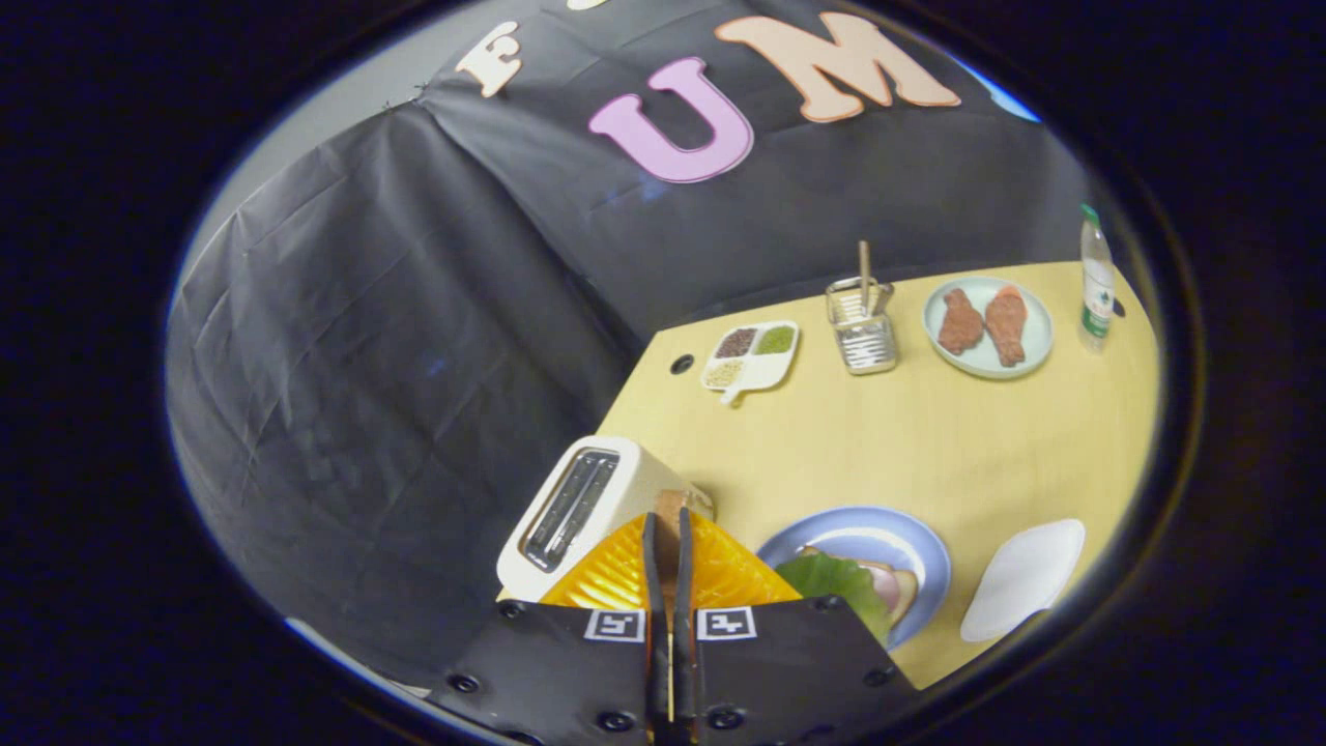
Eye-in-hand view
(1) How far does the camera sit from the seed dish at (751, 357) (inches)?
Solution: ~21.7 in
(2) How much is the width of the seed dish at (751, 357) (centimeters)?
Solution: ~18.1 cm
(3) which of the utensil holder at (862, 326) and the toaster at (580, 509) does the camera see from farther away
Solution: the utensil holder
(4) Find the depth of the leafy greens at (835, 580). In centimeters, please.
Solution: ~22.3 cm
